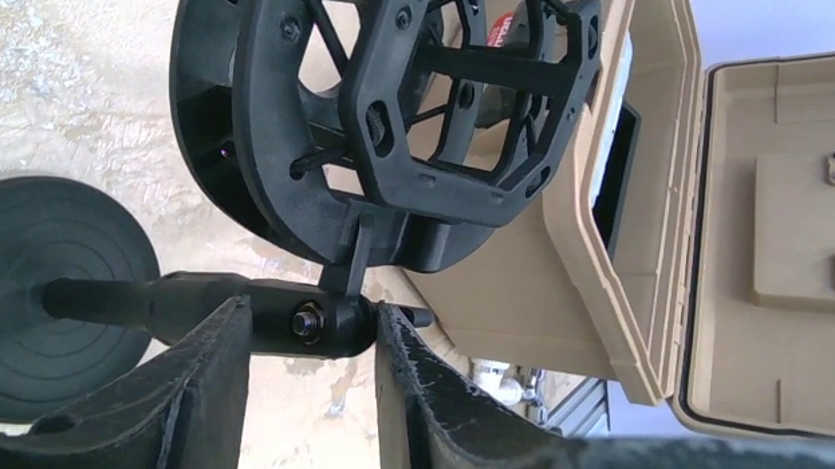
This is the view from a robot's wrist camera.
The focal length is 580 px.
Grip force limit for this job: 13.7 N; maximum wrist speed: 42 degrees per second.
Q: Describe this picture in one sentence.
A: A gripper's dark fingers are around a black shaft with a round disc at one end, below a black open-framed reel-like part and beside an open tan case.
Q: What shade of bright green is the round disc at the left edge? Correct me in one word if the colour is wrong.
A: Black
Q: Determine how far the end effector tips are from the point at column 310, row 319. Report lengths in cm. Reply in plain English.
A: 0.7 centimeters from the fingertips.
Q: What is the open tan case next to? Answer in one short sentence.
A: It is next to the black open-framed part.
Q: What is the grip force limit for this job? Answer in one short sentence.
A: The grip force limit is 13.7 N.
